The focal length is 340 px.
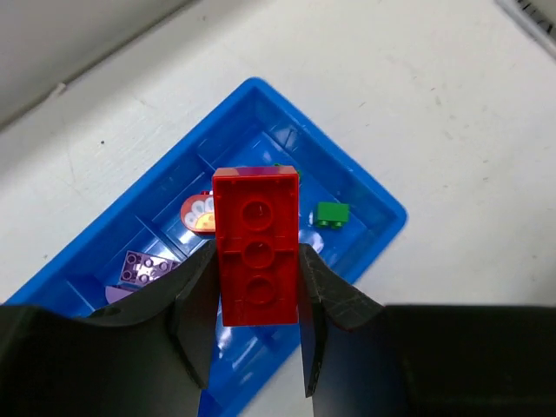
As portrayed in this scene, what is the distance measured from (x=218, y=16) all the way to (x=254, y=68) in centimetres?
8.4

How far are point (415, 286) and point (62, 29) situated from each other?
1.536ft

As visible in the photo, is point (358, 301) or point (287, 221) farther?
point (287, 221)

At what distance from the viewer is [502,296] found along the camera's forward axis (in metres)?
0.38

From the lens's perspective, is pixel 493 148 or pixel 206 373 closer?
pixel 206 373

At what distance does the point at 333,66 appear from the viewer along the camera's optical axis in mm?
421

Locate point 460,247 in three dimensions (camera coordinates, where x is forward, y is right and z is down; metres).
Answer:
(0.390, 0.218, 0.041)

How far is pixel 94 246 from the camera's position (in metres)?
0.30

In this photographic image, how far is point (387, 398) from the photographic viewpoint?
0.04 metres

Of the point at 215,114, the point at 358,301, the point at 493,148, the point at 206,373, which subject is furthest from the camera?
the point at 493,148

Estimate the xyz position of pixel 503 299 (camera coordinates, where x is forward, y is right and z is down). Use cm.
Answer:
(38.2, 26.3, 9.9)

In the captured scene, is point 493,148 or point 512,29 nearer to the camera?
point 493,148

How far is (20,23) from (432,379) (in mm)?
430

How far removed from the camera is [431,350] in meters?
0.03

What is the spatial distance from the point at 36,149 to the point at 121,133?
95 mm

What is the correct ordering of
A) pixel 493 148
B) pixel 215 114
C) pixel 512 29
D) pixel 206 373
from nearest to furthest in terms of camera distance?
1. pixel 206 373
2. pixel 215 114
3. pixel 493 148
4. pixel 512 29

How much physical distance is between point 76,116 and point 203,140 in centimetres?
18.4

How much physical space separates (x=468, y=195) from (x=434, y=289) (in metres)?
0.12

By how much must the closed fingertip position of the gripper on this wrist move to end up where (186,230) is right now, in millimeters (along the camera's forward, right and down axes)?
(216, -86, 3)

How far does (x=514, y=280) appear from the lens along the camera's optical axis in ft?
1.27

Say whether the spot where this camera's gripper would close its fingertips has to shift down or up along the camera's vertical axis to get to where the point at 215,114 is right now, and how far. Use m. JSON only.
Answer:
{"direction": "up", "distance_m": 0.106}

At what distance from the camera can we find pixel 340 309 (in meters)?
0.08

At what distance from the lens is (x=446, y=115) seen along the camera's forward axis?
0.42 metres

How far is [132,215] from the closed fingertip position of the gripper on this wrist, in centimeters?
20.4

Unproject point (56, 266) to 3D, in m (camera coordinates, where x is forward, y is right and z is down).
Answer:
(0.279, -0.177, 0.045)

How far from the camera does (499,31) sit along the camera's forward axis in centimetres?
44.5

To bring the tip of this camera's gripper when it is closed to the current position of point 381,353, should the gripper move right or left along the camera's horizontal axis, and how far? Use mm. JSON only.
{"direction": "right", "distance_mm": 19}
